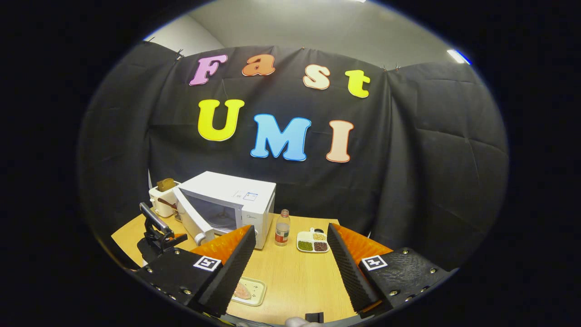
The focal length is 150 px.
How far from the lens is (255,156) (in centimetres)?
87.3

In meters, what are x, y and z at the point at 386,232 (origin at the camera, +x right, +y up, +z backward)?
(0.581, -0.454, -0.662)

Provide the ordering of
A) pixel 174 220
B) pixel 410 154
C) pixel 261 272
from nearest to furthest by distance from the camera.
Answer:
pixel 261 272, pixel 174 220, pixel 410 154

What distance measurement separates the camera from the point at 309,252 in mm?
519

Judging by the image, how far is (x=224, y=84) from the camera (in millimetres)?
757

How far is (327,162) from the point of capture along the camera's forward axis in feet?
2.905

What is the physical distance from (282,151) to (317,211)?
1.676 ft

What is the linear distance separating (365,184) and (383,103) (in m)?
0.675

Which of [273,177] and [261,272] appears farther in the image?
[273,177]

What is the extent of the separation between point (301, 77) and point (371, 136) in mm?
643

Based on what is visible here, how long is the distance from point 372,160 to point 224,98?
1.093 metres

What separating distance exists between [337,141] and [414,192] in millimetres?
584

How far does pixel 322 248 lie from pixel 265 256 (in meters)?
0.246

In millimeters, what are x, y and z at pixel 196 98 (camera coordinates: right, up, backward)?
(-673, 546, -755)

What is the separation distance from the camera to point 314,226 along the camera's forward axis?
720 mm

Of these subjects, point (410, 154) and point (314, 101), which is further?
point (314, 101)

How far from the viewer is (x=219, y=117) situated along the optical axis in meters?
0.804

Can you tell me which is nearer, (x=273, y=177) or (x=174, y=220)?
(x=174, y=220)

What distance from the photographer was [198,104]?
30.24 inches

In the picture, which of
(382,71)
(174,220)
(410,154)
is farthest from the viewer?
(382,71)

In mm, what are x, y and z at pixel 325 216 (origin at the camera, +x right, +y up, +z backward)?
(235, -397, -949)

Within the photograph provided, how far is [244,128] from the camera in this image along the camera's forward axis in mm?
833

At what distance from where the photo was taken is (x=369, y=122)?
824mm
